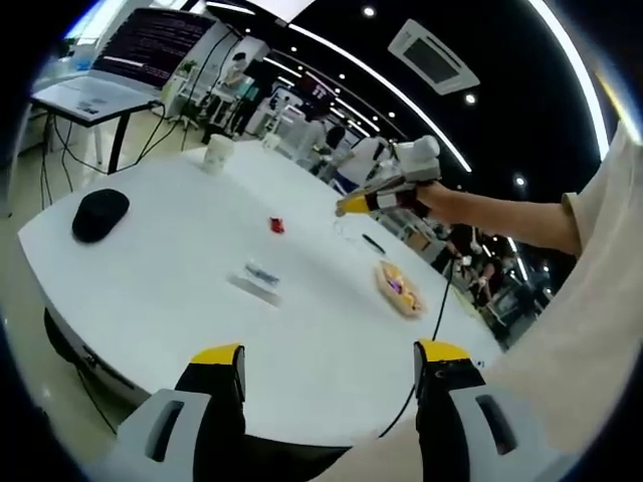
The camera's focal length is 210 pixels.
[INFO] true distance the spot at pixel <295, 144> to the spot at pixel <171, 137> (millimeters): 1901
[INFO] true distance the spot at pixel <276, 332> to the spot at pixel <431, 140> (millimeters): 373
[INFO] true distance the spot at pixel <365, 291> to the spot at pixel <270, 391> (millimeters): 343
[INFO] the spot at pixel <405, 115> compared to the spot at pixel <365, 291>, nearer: spot at pixel <365, 291>
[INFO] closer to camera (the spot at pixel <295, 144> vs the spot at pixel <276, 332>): spot at pixel <276, 332>
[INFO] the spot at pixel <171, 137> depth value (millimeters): 2086
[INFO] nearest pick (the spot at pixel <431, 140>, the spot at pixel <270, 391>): spot at pixel <270, 391>
